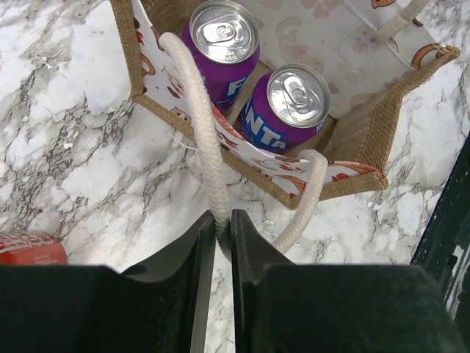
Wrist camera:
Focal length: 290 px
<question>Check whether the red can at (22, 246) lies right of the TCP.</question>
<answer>Nope</answer>
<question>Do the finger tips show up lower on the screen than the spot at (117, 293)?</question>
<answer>Nope</answer>
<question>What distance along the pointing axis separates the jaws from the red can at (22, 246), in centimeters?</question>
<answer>About 1.1 centimeters</answer>
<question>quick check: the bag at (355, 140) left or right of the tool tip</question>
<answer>Right</answer>
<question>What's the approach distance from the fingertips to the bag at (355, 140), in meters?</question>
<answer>About 0.091 meters</answer>
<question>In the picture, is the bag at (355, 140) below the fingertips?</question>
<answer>Nope</answer>
